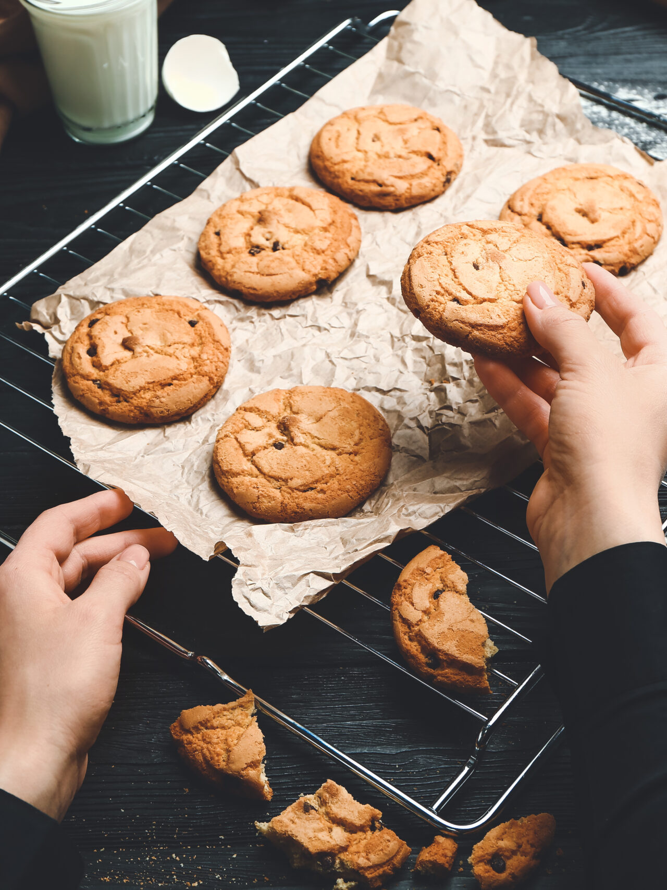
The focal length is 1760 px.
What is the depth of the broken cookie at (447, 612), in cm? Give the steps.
Edges: (427, 547), (486, 694)
Real size ≈ 7.2 cm
Size in pixels = √((486 − 427)² + (694 − 547)²) = 158 px
Distance from the camera = focal length × real size ÷ size in pixels = 1760 × 7.2 ÷ 158 = 80.2 cm
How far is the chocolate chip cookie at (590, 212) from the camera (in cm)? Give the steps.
Edges: (523, 184), (654, 250)
Real size ≈ 7.5 cm
Size in pixels = √((654 − 523)² + (250 − 184)²) = 147 px
Distance from the camera = focal length × real size ÷ size in pixels = 1760 × 7.5 ÷ 147 = 89.8 cm
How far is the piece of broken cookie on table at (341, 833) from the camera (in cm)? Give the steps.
Edges: (296, 800), (381, 885)
Real size ≈ 5.2 cm
Size in pixels = √((381 − 296)² + (885 − 800)²) = 120 px
Distance from the camera = focal length × real size ÷ size in pixels = 1760 × 5.2 ÷ 120 = 76.3 cm
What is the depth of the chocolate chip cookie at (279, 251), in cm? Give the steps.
Edges: (198, 242), (361, 242)
Real size ≈ 8.4 cm
Size in pixels = 361 − 198 = 163 px
Distance from the camera = focal length × real size ÷ size in pixels = 1760 × 8.4 ÷ 163 = 90.7 cm
